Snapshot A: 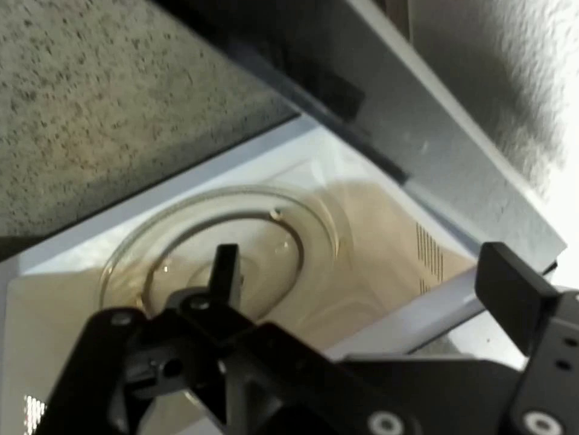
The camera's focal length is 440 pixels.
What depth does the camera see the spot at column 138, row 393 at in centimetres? roughly 10.6 cm
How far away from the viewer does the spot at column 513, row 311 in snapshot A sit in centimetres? roughly 14.0 cm
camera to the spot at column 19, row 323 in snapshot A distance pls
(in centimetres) roughly 35.6 cm
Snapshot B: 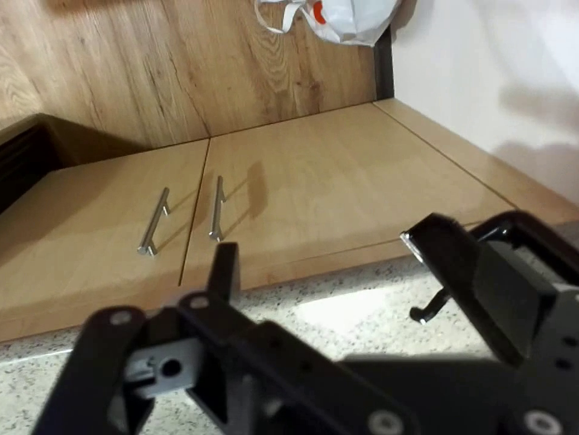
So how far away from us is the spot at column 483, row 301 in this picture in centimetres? roughly 15.8 cm
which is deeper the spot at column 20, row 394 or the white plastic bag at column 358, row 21 the white plastic bag at column 358, row 21
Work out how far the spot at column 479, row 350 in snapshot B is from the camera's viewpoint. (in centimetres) roughly 44.4 cm
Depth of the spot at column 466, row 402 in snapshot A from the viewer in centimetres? roughly 8.6 cm
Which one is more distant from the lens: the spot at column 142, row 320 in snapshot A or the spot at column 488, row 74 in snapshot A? the spot at column 488, row 74 in snapshot A
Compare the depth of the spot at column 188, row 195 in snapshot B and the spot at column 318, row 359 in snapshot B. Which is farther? the spot at column 188, row 195 in snapshot B
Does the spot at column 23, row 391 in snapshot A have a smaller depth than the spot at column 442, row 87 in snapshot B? yep
